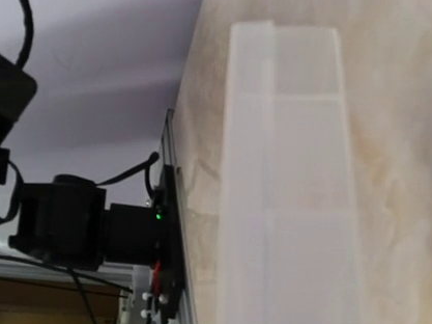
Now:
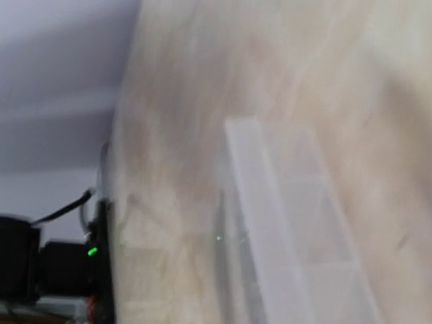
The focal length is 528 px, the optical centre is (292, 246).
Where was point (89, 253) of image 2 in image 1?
[157, 217]
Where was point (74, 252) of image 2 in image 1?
[140, 216]
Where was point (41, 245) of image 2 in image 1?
[106, 207]
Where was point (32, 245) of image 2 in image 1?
[96, 207]
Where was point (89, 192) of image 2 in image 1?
[156, 154]
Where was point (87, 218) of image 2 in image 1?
[152, 184]
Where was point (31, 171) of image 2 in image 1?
[92, 138]
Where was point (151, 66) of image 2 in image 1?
[232, 23]
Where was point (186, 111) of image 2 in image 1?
hidden
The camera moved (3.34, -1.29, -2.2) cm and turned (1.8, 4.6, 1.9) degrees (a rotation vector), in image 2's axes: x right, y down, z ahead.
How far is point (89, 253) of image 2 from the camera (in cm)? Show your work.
Same point in image 1: (157, 217)
Lens distortion: too large to triangulate
Estimated depth: about 55.3 cm
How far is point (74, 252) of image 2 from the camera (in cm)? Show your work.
Same point in image 1: (140, 216)
Lens distortion: too large to triangulate
Estimated depth: about 54.5 cm
